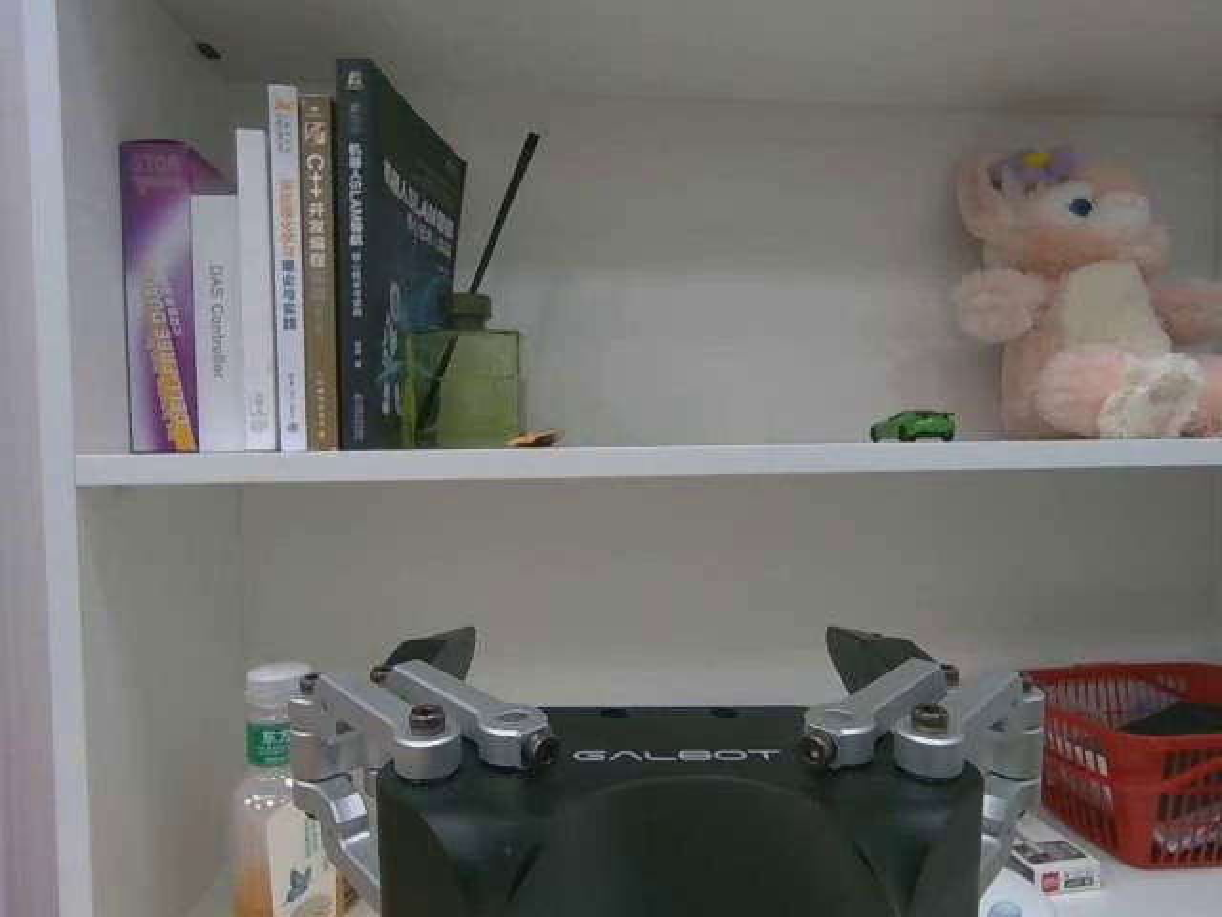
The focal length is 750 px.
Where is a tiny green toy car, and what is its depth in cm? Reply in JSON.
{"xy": [915, 426], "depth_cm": 55.6}
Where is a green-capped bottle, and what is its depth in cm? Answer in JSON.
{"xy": [277, 805], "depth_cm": 46.4}
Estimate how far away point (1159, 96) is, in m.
0.704
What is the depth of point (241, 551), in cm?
67.1
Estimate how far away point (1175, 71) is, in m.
0.659
